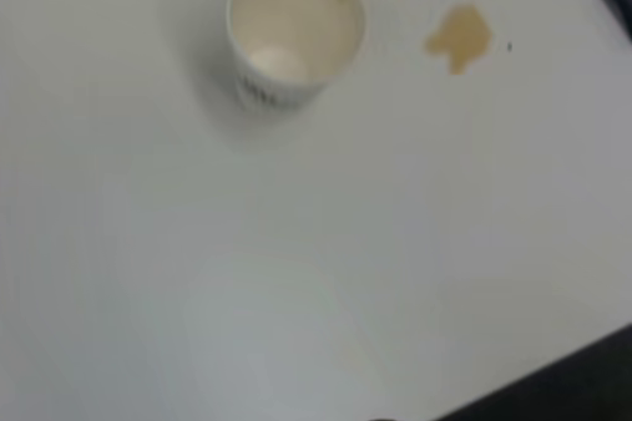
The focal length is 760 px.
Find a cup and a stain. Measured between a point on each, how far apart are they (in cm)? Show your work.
Cup: at (292, 41), depth: about 56.7 cm
Stain: at (464, 35), depth: about 60.2 cm
Gap in the image plane: about 13.7 cm
Depth gap = 60.2 - 56.7 = 3.5 cm
Total distance = sqrt(gap in the image plane^2 + depth gap^2) = sqrt(13.7^2 + 3.5^2) = 14.1 cm
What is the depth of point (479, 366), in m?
0.577
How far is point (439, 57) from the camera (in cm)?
59.8
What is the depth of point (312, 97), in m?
0.534
